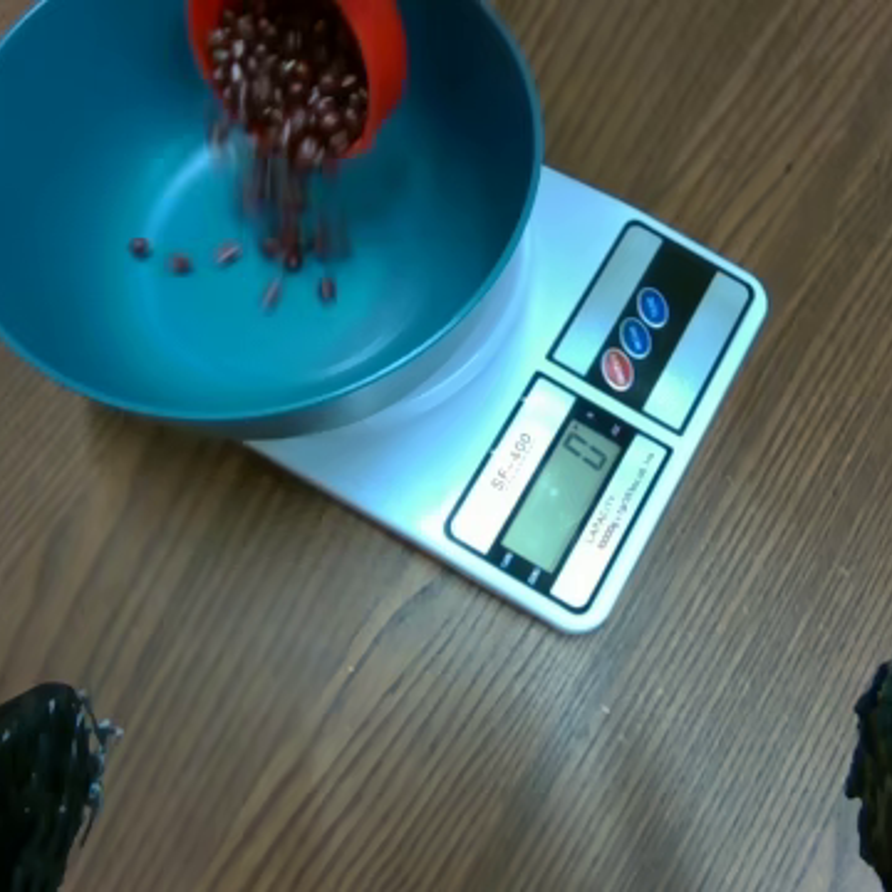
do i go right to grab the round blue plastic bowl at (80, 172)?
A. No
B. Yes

A

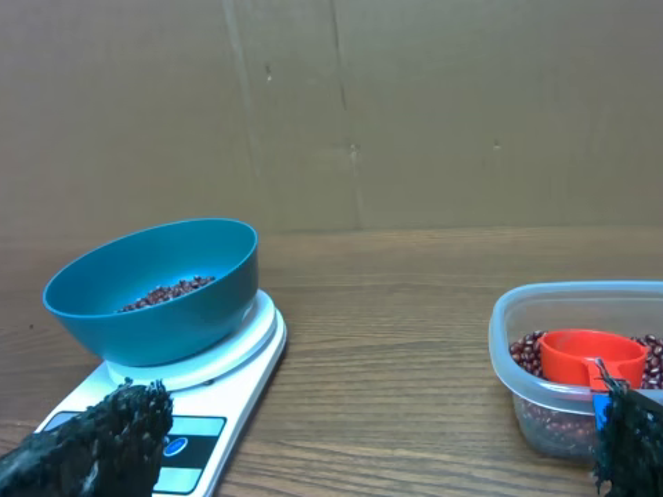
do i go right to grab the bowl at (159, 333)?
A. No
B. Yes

A

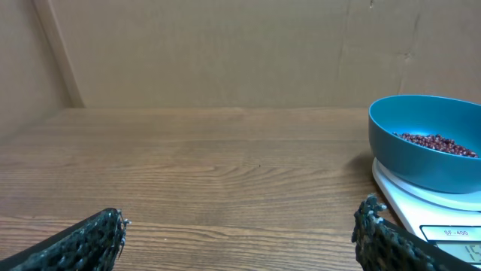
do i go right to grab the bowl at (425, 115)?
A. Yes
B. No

A

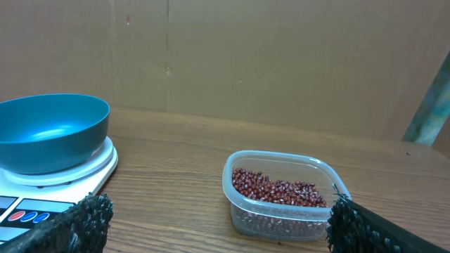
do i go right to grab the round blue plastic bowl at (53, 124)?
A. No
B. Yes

A

